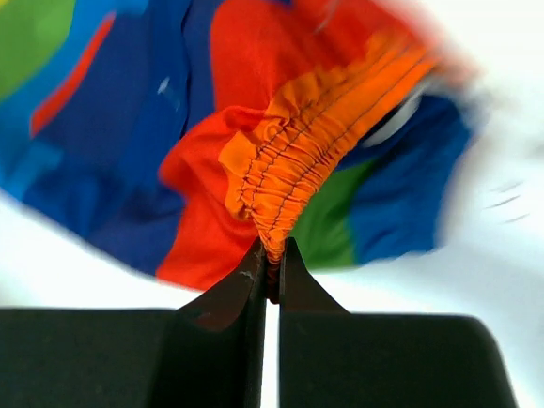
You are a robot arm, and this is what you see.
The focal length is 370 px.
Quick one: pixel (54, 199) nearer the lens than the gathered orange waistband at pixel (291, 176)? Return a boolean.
false
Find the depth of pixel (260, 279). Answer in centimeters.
10.2 cm
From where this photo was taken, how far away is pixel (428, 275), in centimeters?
27.1 cm
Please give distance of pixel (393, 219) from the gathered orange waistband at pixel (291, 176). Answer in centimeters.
16.2 cm
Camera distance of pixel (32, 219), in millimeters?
443 mm
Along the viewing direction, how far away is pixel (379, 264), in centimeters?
28.5 cm
